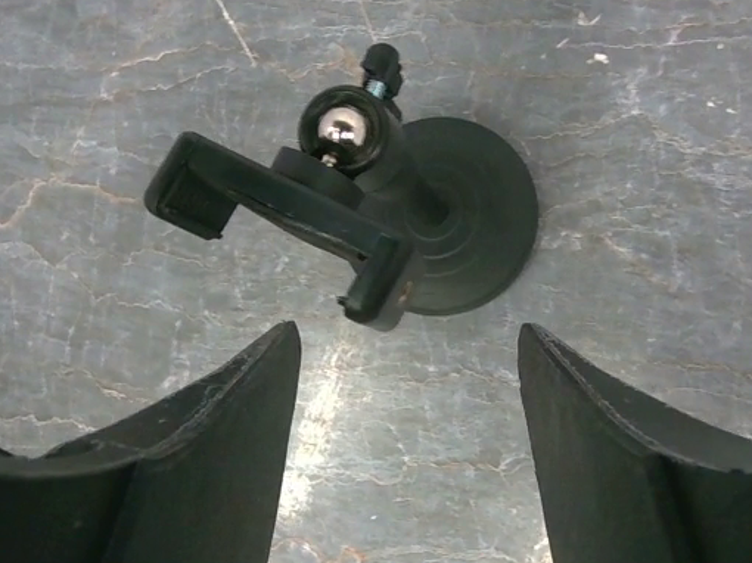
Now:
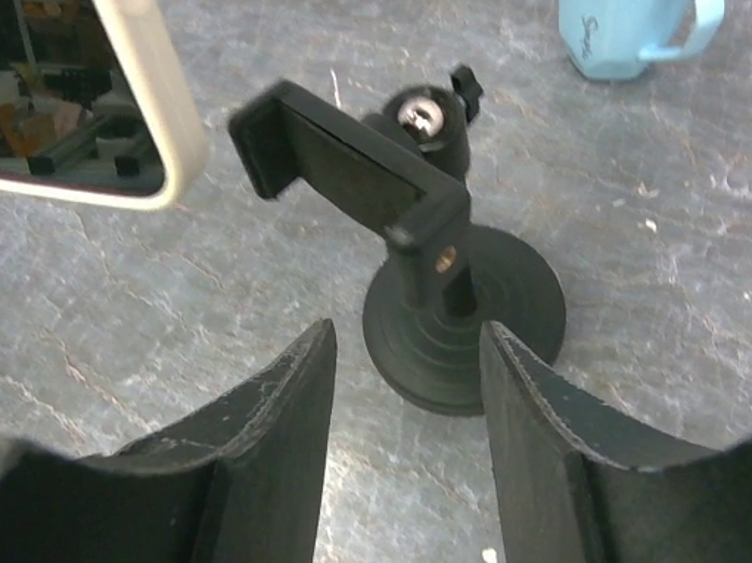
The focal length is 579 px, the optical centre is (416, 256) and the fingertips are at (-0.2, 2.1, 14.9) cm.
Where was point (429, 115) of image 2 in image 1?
[352, 126]
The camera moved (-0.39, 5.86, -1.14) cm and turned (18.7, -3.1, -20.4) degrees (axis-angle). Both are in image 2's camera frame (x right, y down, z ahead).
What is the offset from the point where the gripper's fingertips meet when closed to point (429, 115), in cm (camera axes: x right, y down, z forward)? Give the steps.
In image 1: (352, 126)
Lens distortion: small
Without the rotation = (352, 126) rotated by (-18.7, 3.1, 20.4) degrees = (399, 305)
Parallax in y = 305 - 115 = 190 px
Pixels from centre = 305 - 256 = 49 px
Depth = (focal length × move down - pixels from centre × move ahead) / parallax = (579 × 5.86 - 49 × (-1.14)) / 190 = (3392.94 - (-55.86)) / 190 = 3448.8 / 190 = 18.2 cm
Right of the camera = (x - centre x) × depth / focal length = (429 - 416) × 18.2 / 579 = 0.4 cm
Down from the camera = (y - centre y) × depth / focal length = (115 - 256) × 18.2 / 579 = -4.4 cm
Offset = (right, down, depth) - fingertips = (0.4, -4.4, 18.2) - (-0.2, 2.1, 14.9) = (0.6, -6.5, 3.3) cm
Would the fingertips close on that exact spot? no
